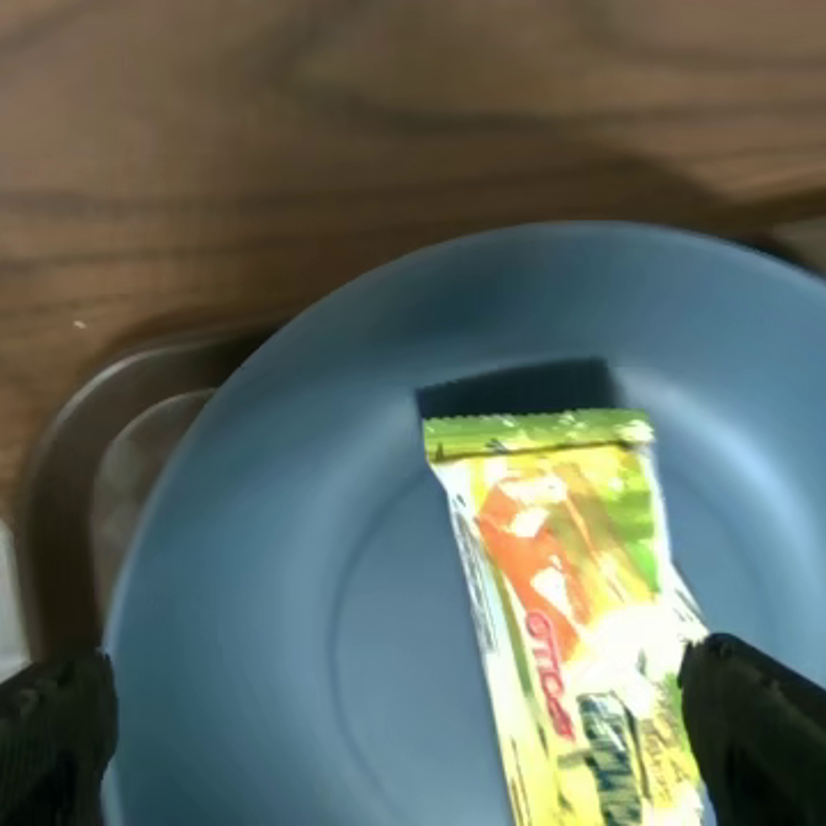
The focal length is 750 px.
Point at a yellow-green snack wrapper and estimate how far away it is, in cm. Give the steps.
Pixel: (588, 622)
Endpoints: (479, 642), (687, 591)
Apparent span = √((687 - 479)² + (642 - 591)²) = 214 px
True span ≈ 5.1 cm
Distance from the camera = focal length × true span / apparent span = 750 × 5.1 / 214 = 17.9 cm
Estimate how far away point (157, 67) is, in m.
0.217
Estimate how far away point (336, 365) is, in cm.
17.0
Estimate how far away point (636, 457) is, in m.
0.181
